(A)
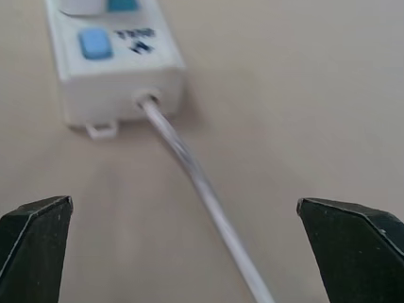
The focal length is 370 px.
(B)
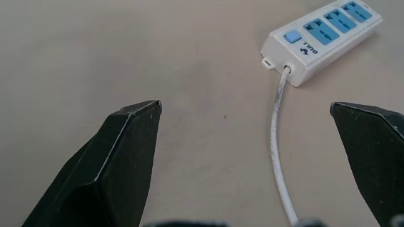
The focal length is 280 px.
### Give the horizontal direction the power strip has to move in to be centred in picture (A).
right

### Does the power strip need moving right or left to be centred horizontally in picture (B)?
left

